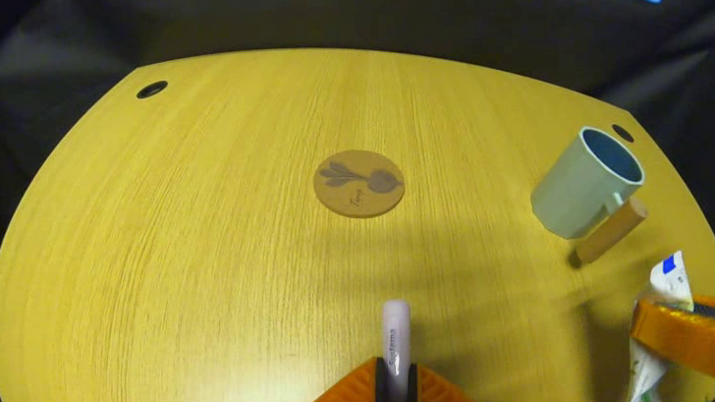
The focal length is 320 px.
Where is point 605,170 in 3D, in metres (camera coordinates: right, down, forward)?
(0.191, -0.035, 0.190)

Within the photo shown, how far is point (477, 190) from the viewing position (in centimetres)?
30.6

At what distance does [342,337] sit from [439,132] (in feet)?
0.948

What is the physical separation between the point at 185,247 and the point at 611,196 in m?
0.358

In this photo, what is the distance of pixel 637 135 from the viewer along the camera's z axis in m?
0.472

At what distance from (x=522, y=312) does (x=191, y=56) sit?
2.187 feet

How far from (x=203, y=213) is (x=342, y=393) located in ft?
0.713

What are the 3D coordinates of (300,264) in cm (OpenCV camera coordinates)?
(-4.5, 5.4, 23.4)

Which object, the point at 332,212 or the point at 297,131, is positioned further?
the point at 297,131

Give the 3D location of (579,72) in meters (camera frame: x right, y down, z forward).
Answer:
(0.431, -0.323, 0.473)

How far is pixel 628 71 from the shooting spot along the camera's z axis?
43.3 cm

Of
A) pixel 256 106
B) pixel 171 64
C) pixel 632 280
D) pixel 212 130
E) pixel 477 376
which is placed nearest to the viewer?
pixel 477 376

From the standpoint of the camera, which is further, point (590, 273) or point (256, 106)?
point (256, 106)

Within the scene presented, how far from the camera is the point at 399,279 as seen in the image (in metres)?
0.231

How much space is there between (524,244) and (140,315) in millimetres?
344

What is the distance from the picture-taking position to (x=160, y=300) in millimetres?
201

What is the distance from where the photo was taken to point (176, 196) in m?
0.270

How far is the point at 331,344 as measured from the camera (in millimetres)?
193

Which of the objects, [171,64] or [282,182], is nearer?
[282,182]

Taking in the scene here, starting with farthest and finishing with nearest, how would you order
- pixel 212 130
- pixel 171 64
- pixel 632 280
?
1. pixel 171 64
2. pixel 212 130
3. pixel 632 280

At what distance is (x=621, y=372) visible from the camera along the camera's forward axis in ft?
0.550

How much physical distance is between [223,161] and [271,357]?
0.720 ft

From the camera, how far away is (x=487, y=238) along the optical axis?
264 millimetres
